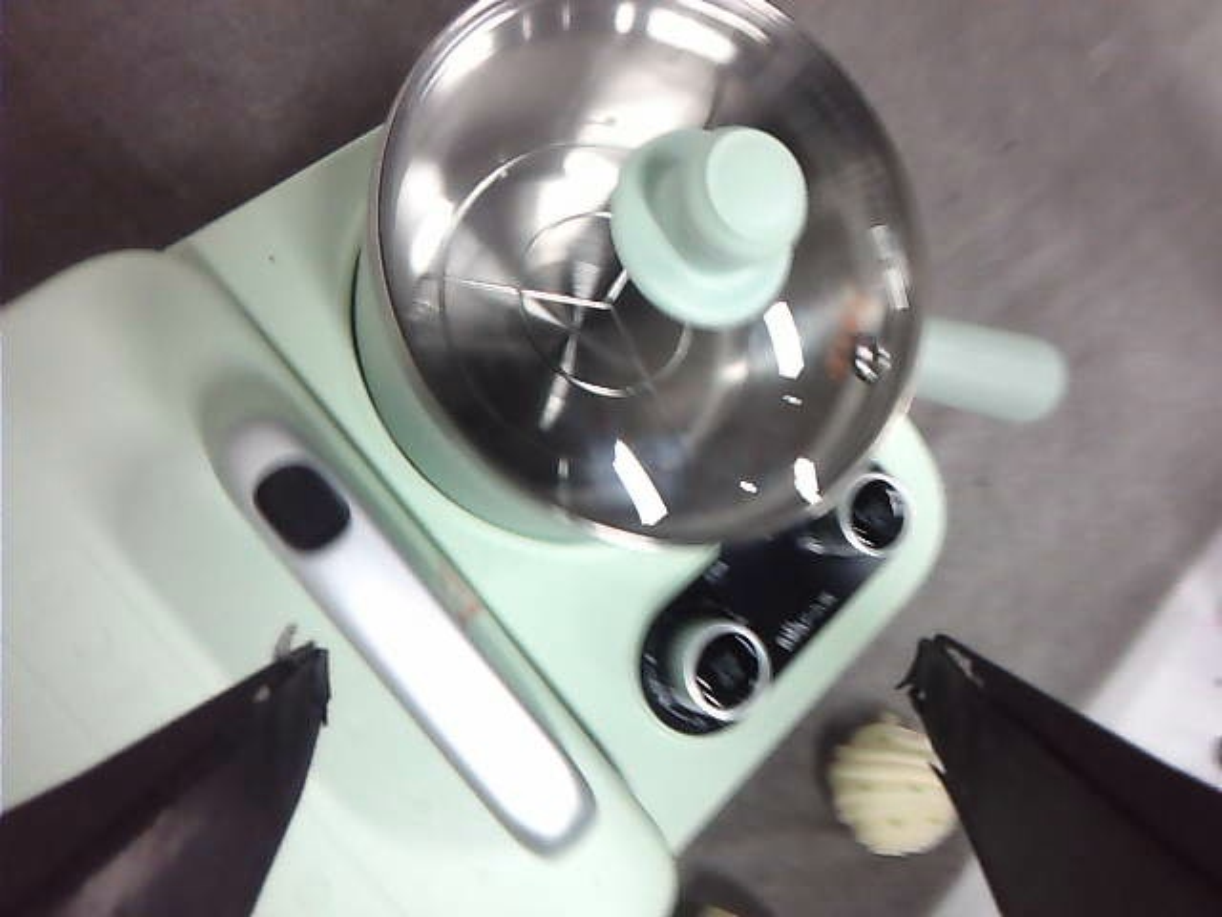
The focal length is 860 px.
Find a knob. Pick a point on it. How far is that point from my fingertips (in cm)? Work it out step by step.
Where the fingertips would meet: pixel (632, 667), depth ≈ 12.3 cm
Knob: pixel (718, 669), depth ≈ 29.6 cm
Forward = object depth - fingertip depth = 29.6 - 12.3 = 17.3 cm
Right of the fingertips ≈ 3.1 cm
Down from the fingertips ≈ 4.2 cm
Straight-line distance = √(forward² + right² + down²) = √(17.3² + 3.1² + 4.2²) = 18.1 cm
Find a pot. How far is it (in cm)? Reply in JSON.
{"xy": [638, 276], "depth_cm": 20.7}
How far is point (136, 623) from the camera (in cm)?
22.9
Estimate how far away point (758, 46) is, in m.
0.252
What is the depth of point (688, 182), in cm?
19.3
